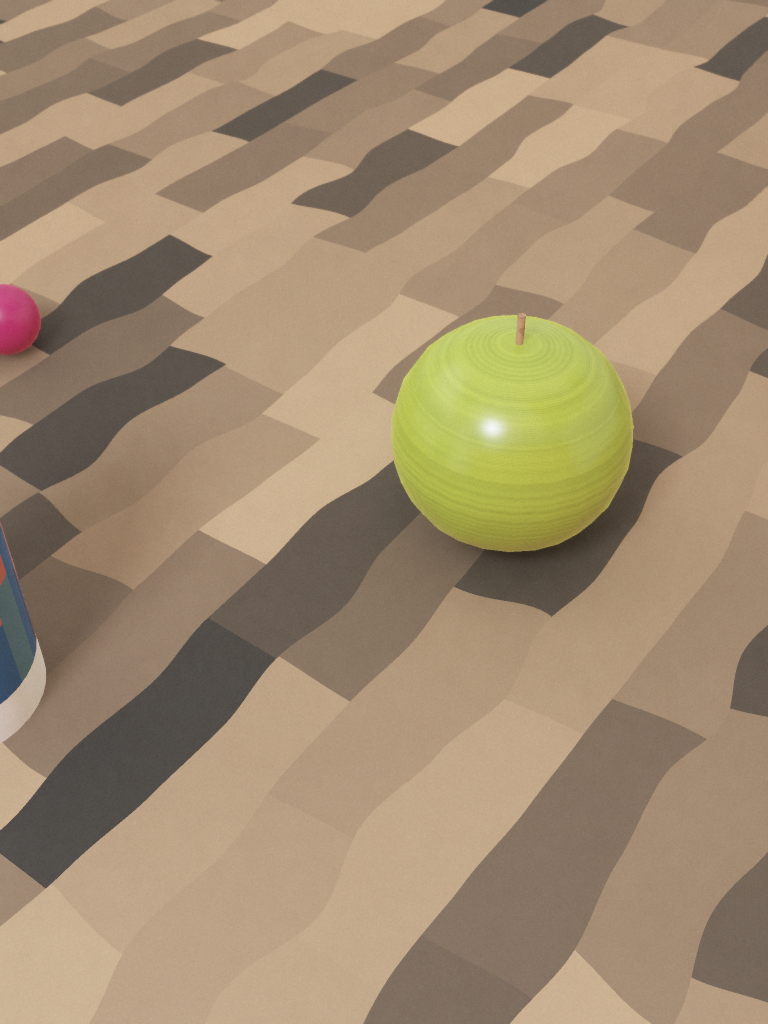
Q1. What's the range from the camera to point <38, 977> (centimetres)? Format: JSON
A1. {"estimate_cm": 29.3}

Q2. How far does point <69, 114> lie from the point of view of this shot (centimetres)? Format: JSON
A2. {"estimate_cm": 64.7}

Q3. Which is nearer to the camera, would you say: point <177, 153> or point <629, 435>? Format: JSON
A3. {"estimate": "point <629, 435>"}

